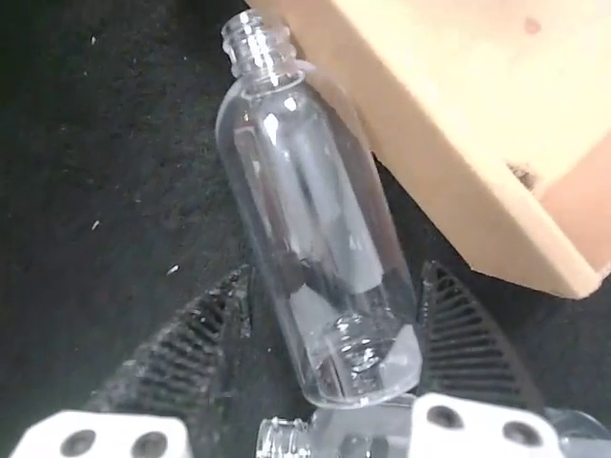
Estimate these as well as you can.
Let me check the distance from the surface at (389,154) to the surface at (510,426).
8.0 centimetres
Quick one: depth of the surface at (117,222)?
14.3 centimetres
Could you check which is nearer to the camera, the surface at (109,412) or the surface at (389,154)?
the surface at (109,412)
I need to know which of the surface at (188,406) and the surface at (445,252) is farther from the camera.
the surface at (445,252)
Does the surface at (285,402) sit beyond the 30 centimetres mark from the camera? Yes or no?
no
